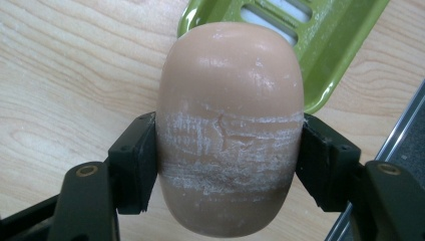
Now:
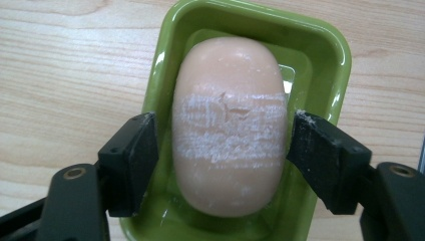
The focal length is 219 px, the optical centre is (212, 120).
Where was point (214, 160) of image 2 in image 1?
moved
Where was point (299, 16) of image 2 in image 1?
out of view
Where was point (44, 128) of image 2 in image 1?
out of view
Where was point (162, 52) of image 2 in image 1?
moved
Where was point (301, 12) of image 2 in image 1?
out of view
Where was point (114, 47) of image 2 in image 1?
out of view
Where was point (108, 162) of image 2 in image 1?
on the gripper
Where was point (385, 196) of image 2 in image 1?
on the gripper
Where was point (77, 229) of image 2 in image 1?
on the gripper
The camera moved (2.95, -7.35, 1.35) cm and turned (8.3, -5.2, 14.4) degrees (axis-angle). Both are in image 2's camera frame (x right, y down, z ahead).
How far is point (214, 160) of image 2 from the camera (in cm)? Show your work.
Match in image 1: it moved, so can't triangulate
Estimated depth ≈ 7.8 cm
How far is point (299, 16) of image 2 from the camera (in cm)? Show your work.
Match in image 1: out of view, so can't triangulate
Estimated depth ≈ 9.6 cm
